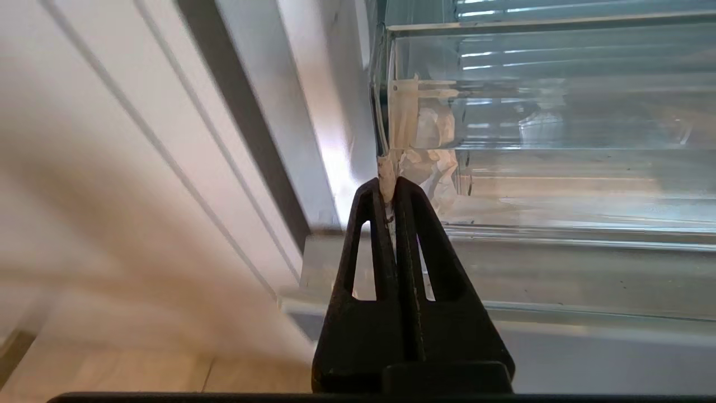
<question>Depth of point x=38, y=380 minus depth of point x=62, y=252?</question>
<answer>Approximately 58.6 centimeters.</answer>
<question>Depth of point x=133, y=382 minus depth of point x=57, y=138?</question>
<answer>Approximately 73.5 centimeters.</answer>
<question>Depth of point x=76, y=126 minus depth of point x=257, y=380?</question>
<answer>Approximately -72.4 centimeters.</answer>
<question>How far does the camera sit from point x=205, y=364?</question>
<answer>99.5 centimeters or so.</answer>
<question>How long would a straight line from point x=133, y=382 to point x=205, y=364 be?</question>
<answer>20.5 centimeters or so.</answer>
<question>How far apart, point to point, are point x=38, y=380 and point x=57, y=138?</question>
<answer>It's about 115.7 centimeters.</answer>
